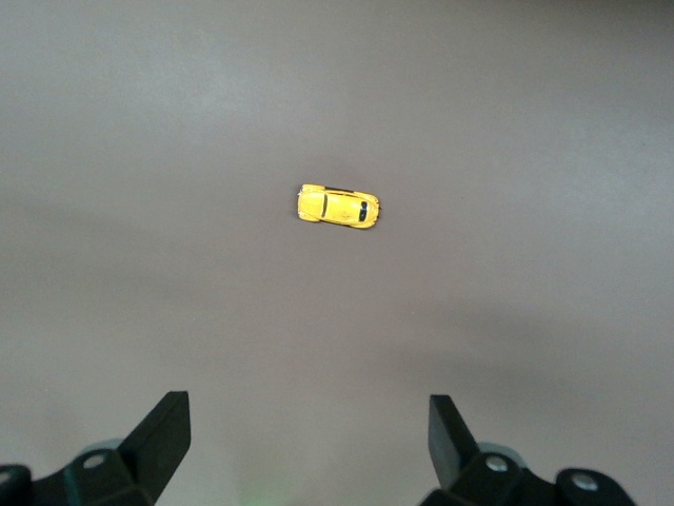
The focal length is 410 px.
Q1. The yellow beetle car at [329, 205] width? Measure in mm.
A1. roughly 44 millimeters

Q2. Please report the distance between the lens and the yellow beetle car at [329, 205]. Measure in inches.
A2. Maybe 20.5 inches.

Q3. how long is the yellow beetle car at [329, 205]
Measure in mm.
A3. It's 106 millimeters long.

